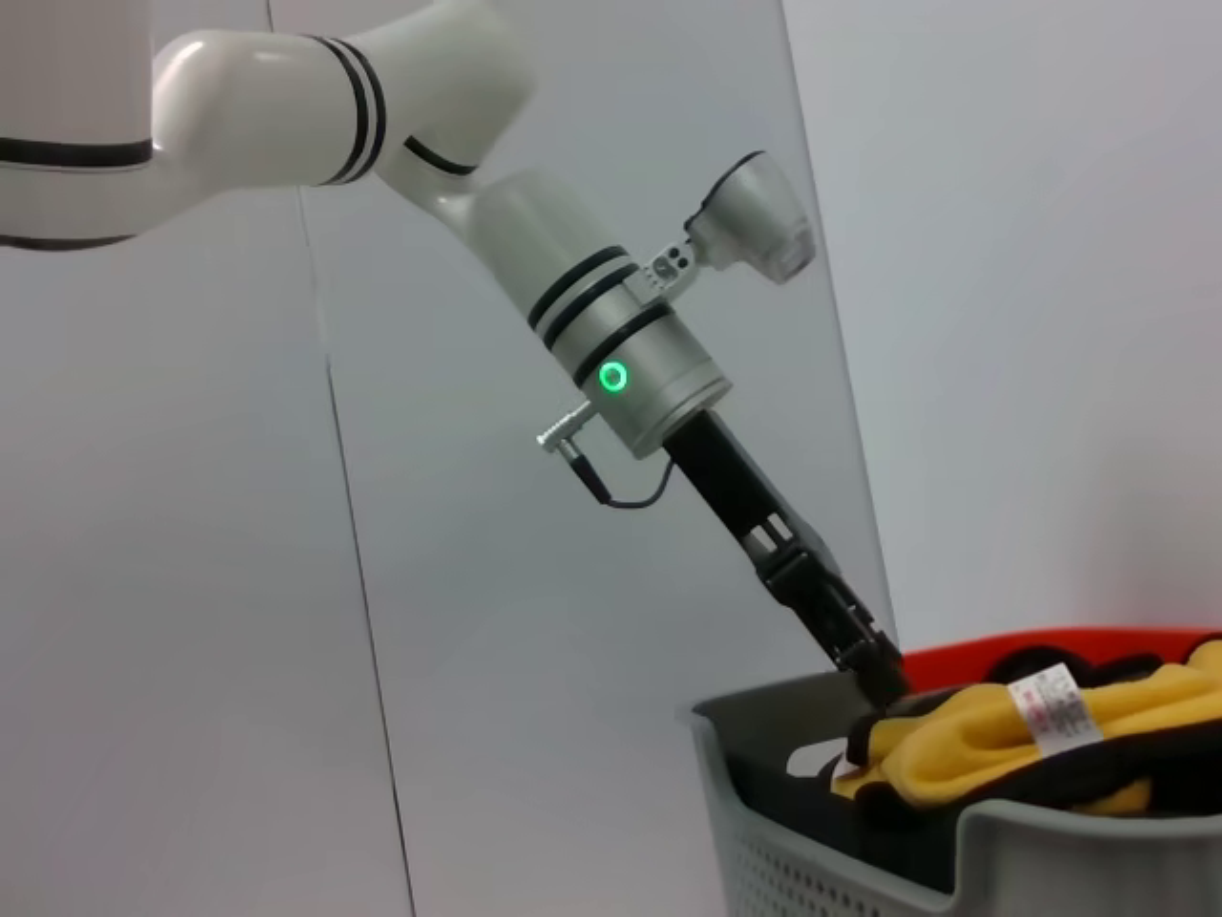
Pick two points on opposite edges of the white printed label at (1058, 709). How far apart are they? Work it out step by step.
Real size ≈ 2.2 cm
Edge pixels: (1028, 725), (1081, 699)
Apparent size = √((1081 − 1028)² + (725 − 699)²) = 59 px
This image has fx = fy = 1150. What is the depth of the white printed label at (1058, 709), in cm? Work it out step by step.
Depth = focal length × real size ÷ apparent size = 1150 × 2.2 ÷ 59 = 42.9 cm
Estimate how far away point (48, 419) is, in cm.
72.5
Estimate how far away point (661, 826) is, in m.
0.82
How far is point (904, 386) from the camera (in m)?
0.84
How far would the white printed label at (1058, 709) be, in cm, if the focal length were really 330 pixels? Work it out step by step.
Depth = focal length × real size ÷ apparent size = 330 × 2.2 ÷ 59 = 12.3 cm
